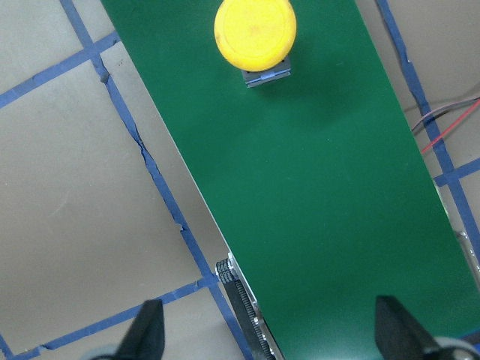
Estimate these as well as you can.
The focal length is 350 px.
* **depth reading for the yellow button located at (x=255, y=34) (centimeters):** 17.7
* **end effector line-up move for the yellow button located at (x=255, y=34) (centimeters; use signs: + is right and down):** (-0.5, -12.9)
